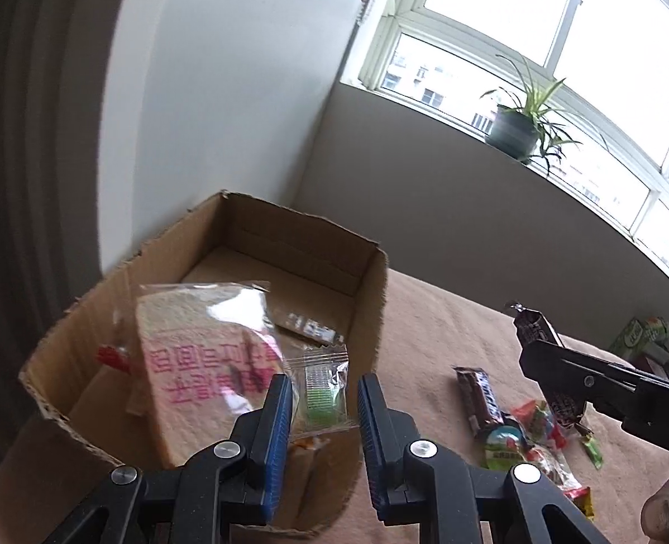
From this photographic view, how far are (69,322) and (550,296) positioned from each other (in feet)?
3.303

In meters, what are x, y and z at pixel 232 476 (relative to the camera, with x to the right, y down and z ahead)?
(-0.024, 0.047, 0.067)

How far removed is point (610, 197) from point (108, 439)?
1985mm

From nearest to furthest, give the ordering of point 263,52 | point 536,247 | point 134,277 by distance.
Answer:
point 134,277
point 263,52
point 536,247

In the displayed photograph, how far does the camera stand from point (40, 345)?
123 millimetres

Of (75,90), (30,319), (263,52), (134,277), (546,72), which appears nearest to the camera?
(75,90)

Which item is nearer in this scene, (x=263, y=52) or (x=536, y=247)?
(x=263, y=52)

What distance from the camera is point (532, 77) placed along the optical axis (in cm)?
113.9

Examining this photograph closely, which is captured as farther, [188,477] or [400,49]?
[400,49]

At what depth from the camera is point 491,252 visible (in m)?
0.799

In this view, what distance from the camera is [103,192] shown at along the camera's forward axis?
158 mm

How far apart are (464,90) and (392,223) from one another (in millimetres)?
923

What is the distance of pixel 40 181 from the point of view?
157 mm

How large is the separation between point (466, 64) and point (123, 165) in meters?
1.509

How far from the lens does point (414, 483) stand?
6.8 cm

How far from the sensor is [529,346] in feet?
0.453

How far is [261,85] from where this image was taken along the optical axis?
0.338m

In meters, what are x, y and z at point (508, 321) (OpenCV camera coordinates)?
(0.235, 0.063, 0.419)

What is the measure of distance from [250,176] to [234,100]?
0.502 ft

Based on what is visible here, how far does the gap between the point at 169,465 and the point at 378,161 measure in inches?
28.80

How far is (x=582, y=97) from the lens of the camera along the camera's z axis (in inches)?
44.53

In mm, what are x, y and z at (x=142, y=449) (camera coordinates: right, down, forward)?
(-111, 100, 156)

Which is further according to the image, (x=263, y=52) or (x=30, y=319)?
(x=263, y=52)
